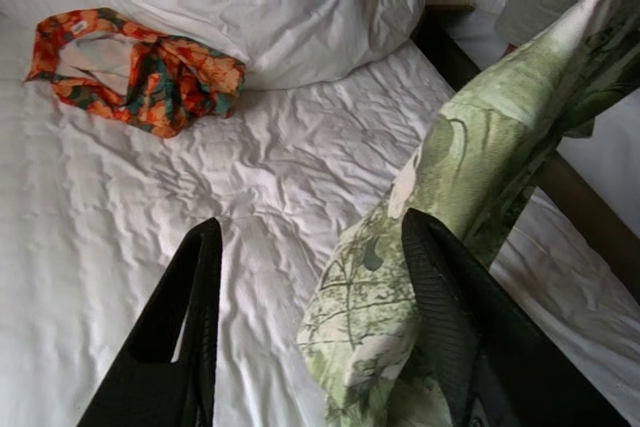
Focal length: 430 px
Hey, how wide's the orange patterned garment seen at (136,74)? About 19.5 cm.
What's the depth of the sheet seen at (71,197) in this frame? About 75.2 cm.
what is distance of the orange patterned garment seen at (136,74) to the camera About 83.7 cm.
